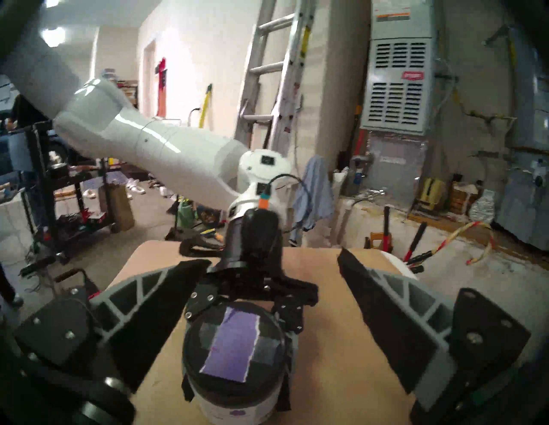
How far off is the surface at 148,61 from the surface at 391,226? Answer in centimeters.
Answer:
about 458.2 cm
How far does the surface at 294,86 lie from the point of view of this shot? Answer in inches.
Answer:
about 44.3 in
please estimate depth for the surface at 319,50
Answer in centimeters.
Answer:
about 121.3 cm
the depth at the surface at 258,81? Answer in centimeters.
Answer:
about 141.2 cm
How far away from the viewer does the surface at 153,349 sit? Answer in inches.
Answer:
about 2.7 in
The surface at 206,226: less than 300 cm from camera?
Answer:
yes
